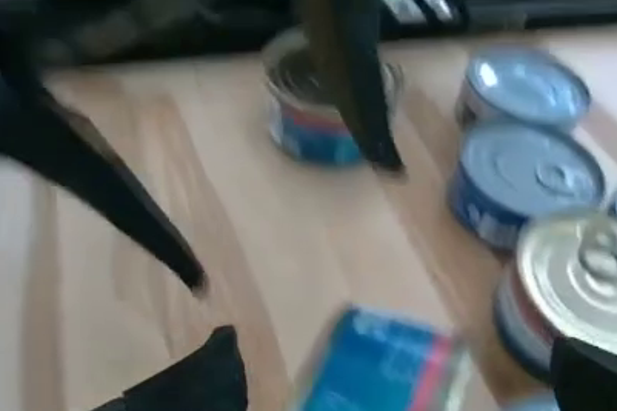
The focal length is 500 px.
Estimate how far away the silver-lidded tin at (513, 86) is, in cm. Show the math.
Real size ≈ 8.7 cm
Endpoints: (461, 84), (586, 90)
Apparent size = √((586 - 461)² + (90 - 84)²) = 125 px
Depth = focal length × real size / apparent size = 500 × 8.7 / 125 = 34.8 cm
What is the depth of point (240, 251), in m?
0.268
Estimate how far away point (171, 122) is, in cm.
32.3
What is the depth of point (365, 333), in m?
0.155
